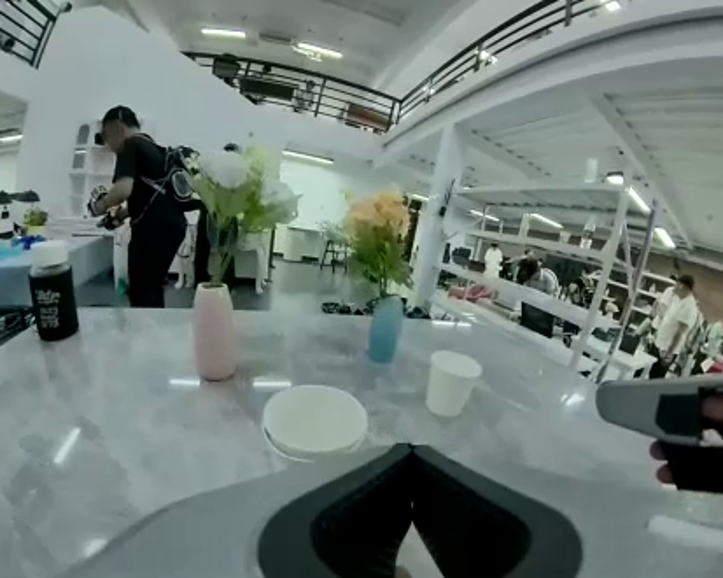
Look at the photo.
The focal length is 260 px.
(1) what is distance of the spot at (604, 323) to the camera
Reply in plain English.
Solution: The spot at (604, 323) has a depth from the camera of 1.31 metres.
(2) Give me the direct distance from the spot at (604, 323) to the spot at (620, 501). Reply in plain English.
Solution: The Euclidean distance from the spot at (604, 323) to the spot at (620, 501) measures 1.78 metres.
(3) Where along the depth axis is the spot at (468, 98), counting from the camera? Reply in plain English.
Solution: Measured from the camera, the spot at (468, 98) is 2.42 metres away.
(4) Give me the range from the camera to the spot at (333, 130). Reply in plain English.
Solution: The distance between the lens and the spot at (333, 130) is 4.42 metres.
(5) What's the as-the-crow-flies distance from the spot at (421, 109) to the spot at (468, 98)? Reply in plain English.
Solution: The straight-line distance between the spot at (421, 109) and the spot at (468, 98) is 1.04 metres.
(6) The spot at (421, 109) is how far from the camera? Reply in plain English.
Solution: The estimated depth of the spot at (421, 109) from the camera is 3.31 metres.
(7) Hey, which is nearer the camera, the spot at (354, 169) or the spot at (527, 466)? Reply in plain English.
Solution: Between the spot at (354, 169) and the spot at (527, 466), the one more in the foreground is the spot at (527, 466).
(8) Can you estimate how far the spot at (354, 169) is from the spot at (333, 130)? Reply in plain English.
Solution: From the spot at (333, 130) to the spot at (354, 169) it is 0.88 metres.
